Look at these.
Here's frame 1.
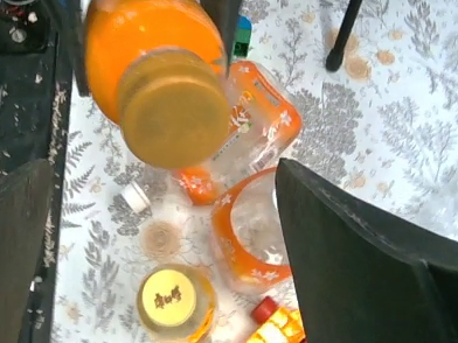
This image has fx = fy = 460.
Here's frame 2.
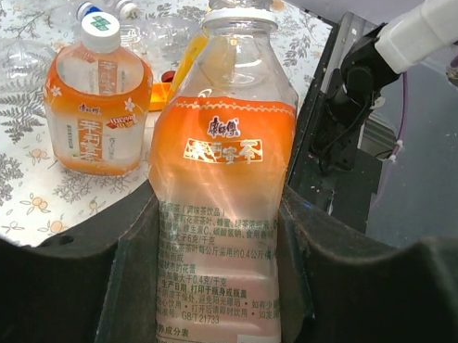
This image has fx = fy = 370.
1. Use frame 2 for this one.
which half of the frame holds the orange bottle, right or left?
Left.
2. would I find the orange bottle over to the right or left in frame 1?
Left.
